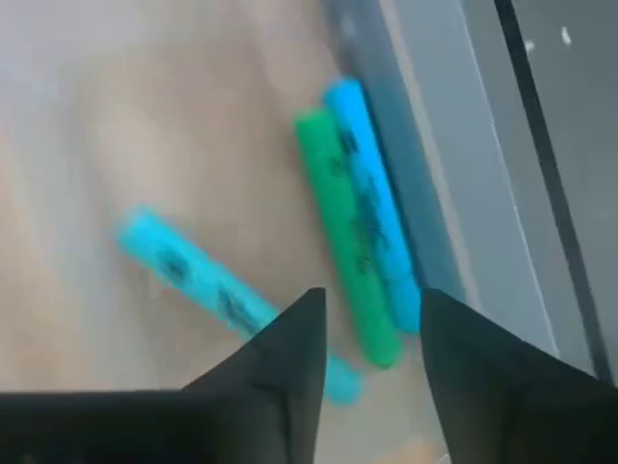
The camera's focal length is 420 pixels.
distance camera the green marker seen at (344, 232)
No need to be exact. 18 cm.
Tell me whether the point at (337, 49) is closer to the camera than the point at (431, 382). Nope.
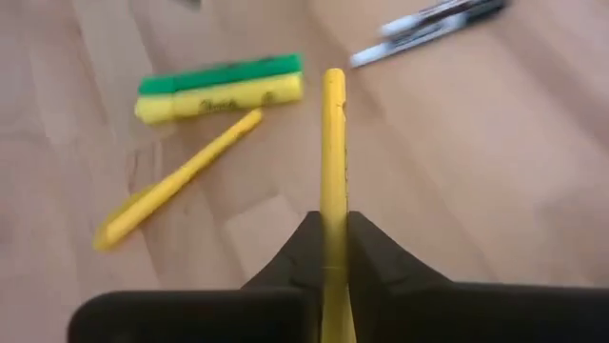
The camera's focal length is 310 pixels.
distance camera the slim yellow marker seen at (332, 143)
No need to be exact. 11 cm.
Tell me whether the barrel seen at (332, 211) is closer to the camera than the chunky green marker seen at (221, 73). Yep.
